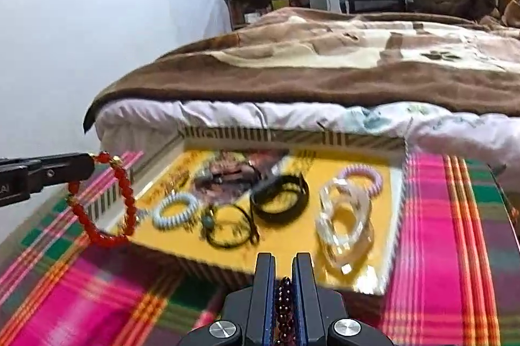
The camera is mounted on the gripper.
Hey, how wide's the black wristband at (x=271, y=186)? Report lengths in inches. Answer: 2.4 in
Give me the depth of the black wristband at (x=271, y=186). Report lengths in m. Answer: 0.356 m
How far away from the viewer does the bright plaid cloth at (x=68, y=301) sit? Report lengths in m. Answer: 0.268 m
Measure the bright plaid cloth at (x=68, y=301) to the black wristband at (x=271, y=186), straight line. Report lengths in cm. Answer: 25.1 cm
